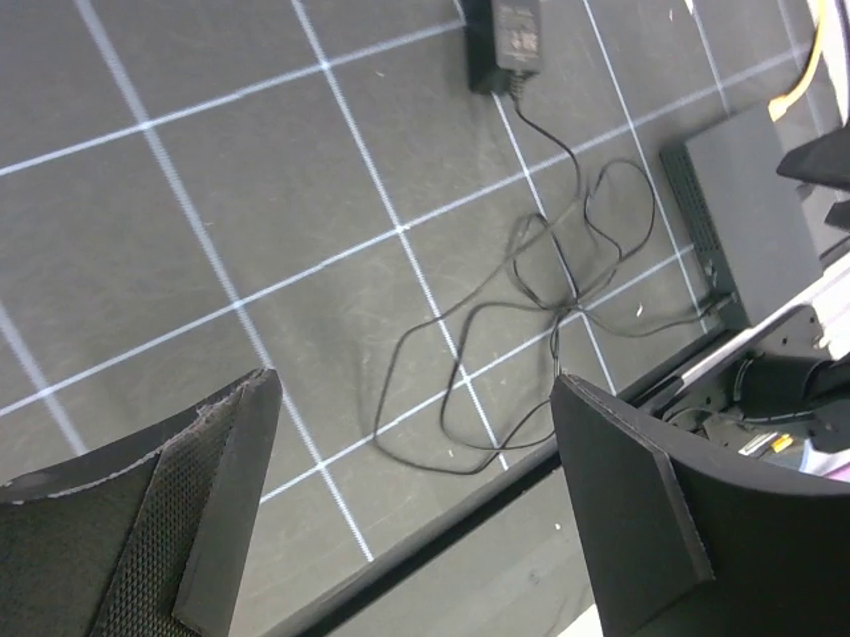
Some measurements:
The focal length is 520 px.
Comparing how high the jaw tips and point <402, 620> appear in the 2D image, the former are higher.
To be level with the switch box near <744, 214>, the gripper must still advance 24.1 centimetres.
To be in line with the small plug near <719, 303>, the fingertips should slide 24.1 centimetres to the right.
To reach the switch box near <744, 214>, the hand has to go right.
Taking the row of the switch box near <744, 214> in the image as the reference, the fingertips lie below it.
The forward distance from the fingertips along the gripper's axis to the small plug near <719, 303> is 19.4 centimetres.
